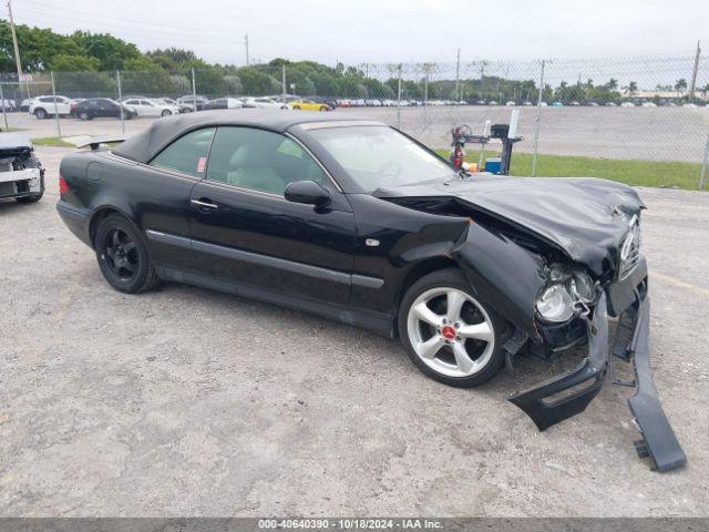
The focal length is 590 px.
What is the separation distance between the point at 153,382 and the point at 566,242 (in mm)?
2459

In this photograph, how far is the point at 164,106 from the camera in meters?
30.0

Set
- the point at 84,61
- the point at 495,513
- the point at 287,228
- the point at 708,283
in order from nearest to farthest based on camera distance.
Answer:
the point at 495,513
the point at 287,228
the point at 708,283
the point at 84,61

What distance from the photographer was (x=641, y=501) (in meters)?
2.50

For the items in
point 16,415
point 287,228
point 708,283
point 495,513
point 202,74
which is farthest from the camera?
point 202,74

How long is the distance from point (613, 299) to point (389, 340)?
147cm

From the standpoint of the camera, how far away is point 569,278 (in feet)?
10.3

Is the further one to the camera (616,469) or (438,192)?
(438,192)

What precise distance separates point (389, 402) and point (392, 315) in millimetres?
575

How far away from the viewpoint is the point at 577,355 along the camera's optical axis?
3.73 m

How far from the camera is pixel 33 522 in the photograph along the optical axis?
2.39 m

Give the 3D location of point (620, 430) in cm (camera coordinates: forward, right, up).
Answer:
(301, 135, -83)

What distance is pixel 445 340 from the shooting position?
342 cm

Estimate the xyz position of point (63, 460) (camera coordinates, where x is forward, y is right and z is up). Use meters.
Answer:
(2.78, -1.36, -0.91)

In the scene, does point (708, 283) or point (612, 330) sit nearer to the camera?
point (612, 330)

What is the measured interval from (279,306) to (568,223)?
1973 mm

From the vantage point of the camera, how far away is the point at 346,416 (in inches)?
124

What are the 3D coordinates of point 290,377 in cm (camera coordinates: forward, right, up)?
(358, -38, -67)

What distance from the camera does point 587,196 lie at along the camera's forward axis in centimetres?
393

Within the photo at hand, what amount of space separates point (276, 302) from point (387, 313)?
878mm

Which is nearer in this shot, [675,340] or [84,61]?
[675,340]

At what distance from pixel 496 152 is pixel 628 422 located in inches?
528

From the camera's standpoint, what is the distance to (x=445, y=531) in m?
2.35
